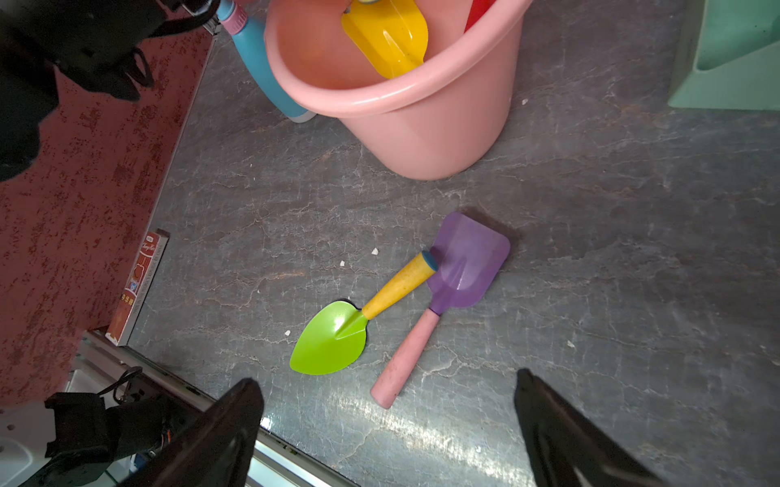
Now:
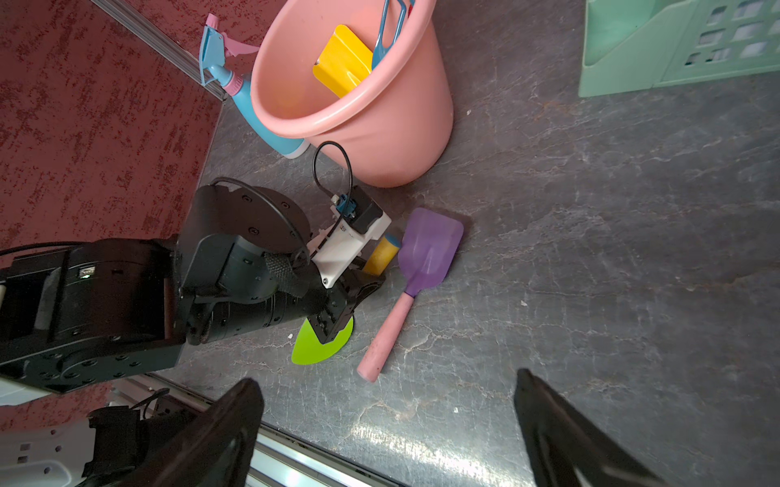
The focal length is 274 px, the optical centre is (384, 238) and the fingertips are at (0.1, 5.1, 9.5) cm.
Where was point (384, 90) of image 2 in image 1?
[450, 82]
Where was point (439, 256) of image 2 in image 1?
[474, 272]
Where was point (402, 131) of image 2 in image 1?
[453, 123]
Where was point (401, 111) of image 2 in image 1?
[460, 102]
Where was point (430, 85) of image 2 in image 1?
[498, 76]
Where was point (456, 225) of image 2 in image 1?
[500, 240]
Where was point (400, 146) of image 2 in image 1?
[446, 139]
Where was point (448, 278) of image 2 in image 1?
[483, 299]
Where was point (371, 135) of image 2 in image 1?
[416, 124]
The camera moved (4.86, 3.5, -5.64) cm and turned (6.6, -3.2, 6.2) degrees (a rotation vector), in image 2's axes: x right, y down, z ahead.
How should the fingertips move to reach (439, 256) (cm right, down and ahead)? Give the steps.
Match in image 1: (474, 272)
Lens distortion: small
With the camera's turn undone = (474, 272) rotated by (-6.6, 3.2, -6.2) degrees = (498, 294)
Shift in x = 498 − 439 = 59 px
Pixels from centre = 498 − 384 = 114 px
Depth = (focal length × move right − pixels from centre × move ahead) ÷ shift = (274 × 4.86 − 114 × (-5.64)) ÷ 59 = (1331.64 − (-642.96)) ÷ 59 = 1974.6 ÷ 59 = 33.5 cm
Right of the camera ≈ 6.7 cm
Down from the camera ≈ 2.0 cm
From the fingertips = (right, down, depth) − fingertips = (6.7, 2.0, 33.5) − (0.1, 5.1, 9.5) = (6.6, -3.1, 24.0) cm
Between the fingers? no
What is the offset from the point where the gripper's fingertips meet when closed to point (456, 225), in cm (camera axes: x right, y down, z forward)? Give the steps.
Match in image 1: (500, 240)
Lens distortion: small
With the camera's turn undone = (500, 240) rotated by (-6.6, 3.2, -6.2) degrees = (520, 258)
Shift in x = 520 − 456 = 64 px
Pixels from centre = 520 − 384 = 136 px
Depth = (focal length × move right − pixels from centre × move ahead) ÷ shift = (274 × 4.86 − 136 × (-5.64)) ÷ 64 = (1331.64 − (-767.04)) ÷ 64 = 2098.68 ÷ 64 = 32.8 cm
Right of the camera = (x − centre x) × depth ÷ focal length = (456 − 384) × 32.8 ÷ 274 = 8.6 cm
Down from the camera = (y − centre y) × depth ÷ focal length = (225 − 238) × 32.8 ÷ 274 = -1.6 cm
From the fingertips = (right, down, depth) − fingertips = (8.6, -1.6, 32.8) − (0.1, 5.1, 9.5) = (8.5, -6.7, 23.3) cm
Between the fingers? no
